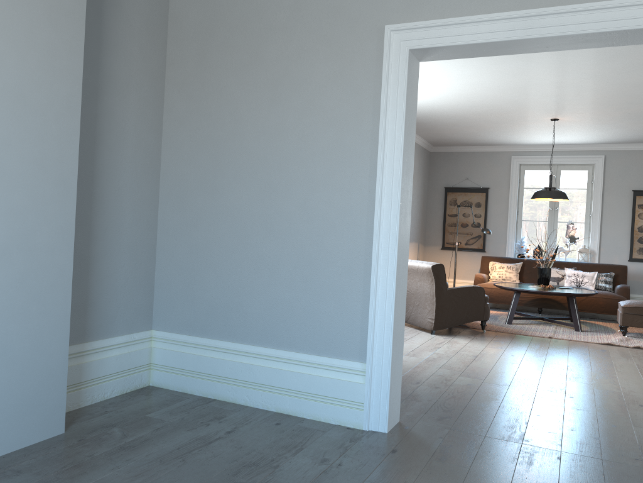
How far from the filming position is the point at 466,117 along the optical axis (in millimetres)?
7592

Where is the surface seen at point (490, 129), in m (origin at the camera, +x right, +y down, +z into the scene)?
(2.54, -1.62, 8.36)

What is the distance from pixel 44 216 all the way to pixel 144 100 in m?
1.22

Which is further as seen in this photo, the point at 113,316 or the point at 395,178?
the point at 113,316

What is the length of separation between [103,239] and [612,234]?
8.27 m

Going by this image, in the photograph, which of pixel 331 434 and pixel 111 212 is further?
pixel 111 212

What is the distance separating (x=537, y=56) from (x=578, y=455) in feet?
11.6

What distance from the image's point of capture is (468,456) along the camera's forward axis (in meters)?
2.75

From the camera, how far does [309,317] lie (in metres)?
3.23

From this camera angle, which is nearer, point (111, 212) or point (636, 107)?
point (111, 212)

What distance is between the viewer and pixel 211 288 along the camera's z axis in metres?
3.51

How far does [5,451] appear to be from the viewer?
8.12 feet

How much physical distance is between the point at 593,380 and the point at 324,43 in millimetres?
3371

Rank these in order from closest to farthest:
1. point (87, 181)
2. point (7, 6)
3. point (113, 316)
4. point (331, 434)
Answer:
point (7, 6) → point (331, 434) → point (87, 181) → point (113, 316)

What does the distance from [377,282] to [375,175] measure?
590mm

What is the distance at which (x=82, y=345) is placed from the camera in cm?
317

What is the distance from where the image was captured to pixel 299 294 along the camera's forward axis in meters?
3.25

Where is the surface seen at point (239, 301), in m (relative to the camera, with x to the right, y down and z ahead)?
(-0.50, 0.39, 3.43)

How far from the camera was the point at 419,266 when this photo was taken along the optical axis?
20.6ft

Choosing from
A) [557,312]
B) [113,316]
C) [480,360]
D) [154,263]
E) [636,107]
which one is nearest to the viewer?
[113,316]

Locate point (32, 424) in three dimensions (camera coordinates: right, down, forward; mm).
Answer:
(-1347, 867, 2594)

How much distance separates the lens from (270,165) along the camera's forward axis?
11.0ft

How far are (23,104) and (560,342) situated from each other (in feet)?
18.6
